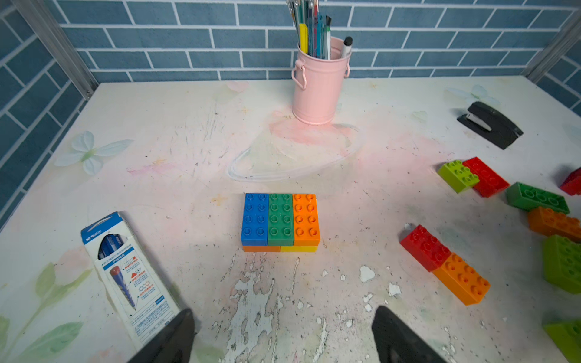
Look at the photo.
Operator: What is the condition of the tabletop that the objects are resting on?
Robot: It is a worn, whitish tabletop with faded painted decorations and patches of peeling paint.
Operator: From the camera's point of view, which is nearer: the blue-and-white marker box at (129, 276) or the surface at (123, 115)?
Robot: the blue-and-white marker box at (129, 276)
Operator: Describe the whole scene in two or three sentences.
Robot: A worn, pale table holds a small block of colourful toy bricks in the middle, with more loose bricks scattered on the right near a black stapler. A blue-and-white box lies on the left, and a pink bucket full of brushes and pens stands at the back in front of a blue tiled wall. Two dark gripper fingers reach in from the bottom edge.
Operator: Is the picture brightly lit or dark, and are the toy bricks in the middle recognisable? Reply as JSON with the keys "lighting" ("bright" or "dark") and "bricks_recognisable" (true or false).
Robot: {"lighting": "bright", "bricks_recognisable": true}
